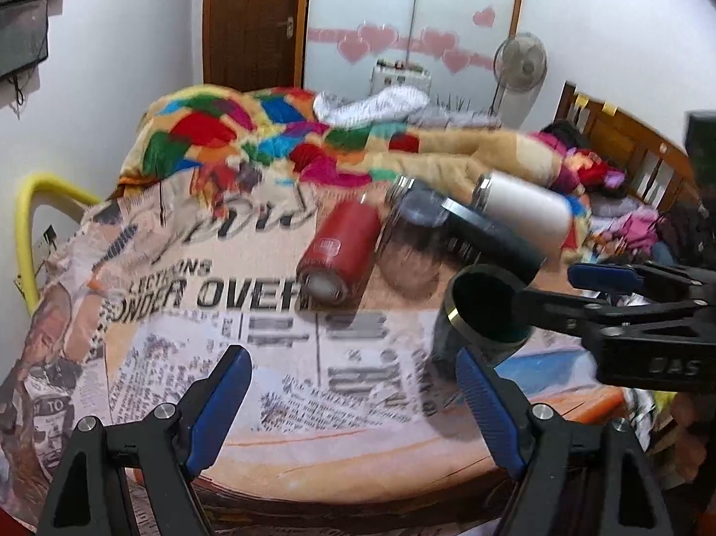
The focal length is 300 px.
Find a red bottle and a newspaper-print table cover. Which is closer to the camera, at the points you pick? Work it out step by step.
Red bottle: pixel (335, 264), depth ≈ 26.2 cm
Newspaper-print table cover: pixel (349, 444), depth ≈ 20.8 cm
Comparison: 20.8 < 26.2
Closer: newspaper-print table cover
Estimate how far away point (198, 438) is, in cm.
6.7
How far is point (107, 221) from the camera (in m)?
0.52
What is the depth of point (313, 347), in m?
0.27
